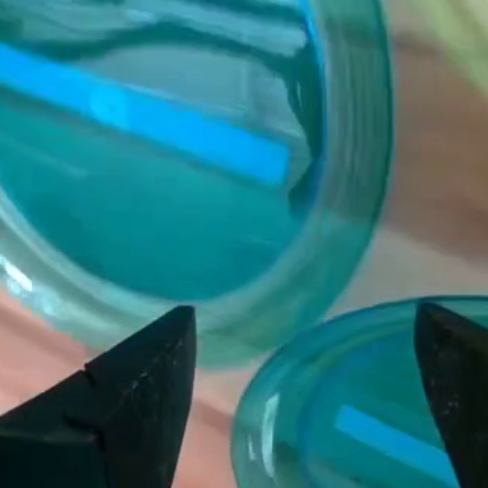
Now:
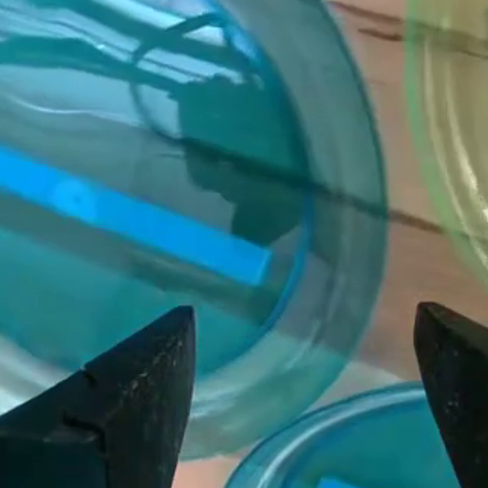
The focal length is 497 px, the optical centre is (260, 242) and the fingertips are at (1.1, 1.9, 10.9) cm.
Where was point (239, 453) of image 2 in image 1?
[259, 358]
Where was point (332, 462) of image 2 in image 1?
[354, 380]
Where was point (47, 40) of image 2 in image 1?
out of view
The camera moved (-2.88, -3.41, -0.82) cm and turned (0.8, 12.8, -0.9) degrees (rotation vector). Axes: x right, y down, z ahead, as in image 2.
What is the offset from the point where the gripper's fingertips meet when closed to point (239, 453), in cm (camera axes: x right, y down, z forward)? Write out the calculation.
In image 1: (259, 358)
Lens distortion: small
With the camera's turn undone = (259, 358) rotated by (-0.8, -12.8, 0.9) degrees = (144, 368)
Shift in x = 144 - 239 = -95 px
Pixels from centre = 144 - 260 = -116 px
Depth = (focal length * move right - pixels from centre * move ahead) / shift = (497 * (-2.88) - (-116) * (-0.82)) / (-95) = (-1431.36 - 95.12) / (-95) = -1526.48 / (-95) = 16.1 cm
Right of the camera = (x - centre x) * depth / focal length = (239 - 260) * 16.1 / 497 = -0.7 cm
Down from the camera = (y - centre y) * depth / focal length = (453 - 242) * 16.1 / 497 = 6.8 cm
From the fingertips = (right, down, depth) - fingertips = (-0.7, 6.8, 16.1) - (1.1, 1.9, 10.9) = (-1.8, 4.9, 5.2) cm
Would closing now pinch that exact spot? no
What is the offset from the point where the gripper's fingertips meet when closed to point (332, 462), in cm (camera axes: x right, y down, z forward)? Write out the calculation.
In image 1: (354, 380)
Lens distortion: small
With the camera's turn undone = (354, 380) rotated by (-0.8, -12.8, 0.9) degrees = (240, 386)
Shift in x = 240 - 332 = -92 px
Pixels from centre = 240 - 260 = -20 px
Depth = (focal length * move right - pixels from centre * move ahead) / shift = (497 * (-2.88) - (-20) * (-0.82)) / (-92) = (-1431.36 - 16.4) / (-92) = -1447.76 / (-92) = 15.7 cm
Right of the camera = (x - centre x) * depth / focal length = (332 - 260) * 15.7 / 497 = 2.3 cm
Down from the camera = (y - centre y) * depth / focal length = (462 - 242) * 15.7 / 497 = 6.9 cm
From the fingertips = (right, down, depth) - fingertips = (2.3, 6.9, 15.7) - (1.1, 1.9, 10.9) = (1.2, 5.0, 4.8) cm
Would closing now pinch that exact spot? no
